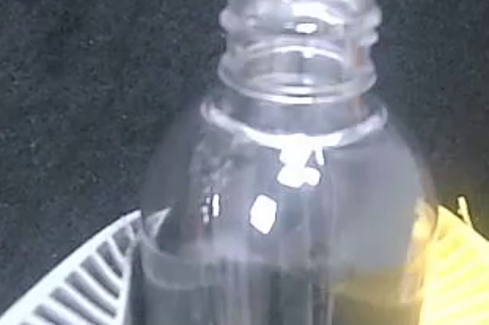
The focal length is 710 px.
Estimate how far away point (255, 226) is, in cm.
9.9
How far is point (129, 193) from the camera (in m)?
0.198
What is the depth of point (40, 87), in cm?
20.3
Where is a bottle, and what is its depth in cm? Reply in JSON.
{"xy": [288, 203], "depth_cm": 10.0}
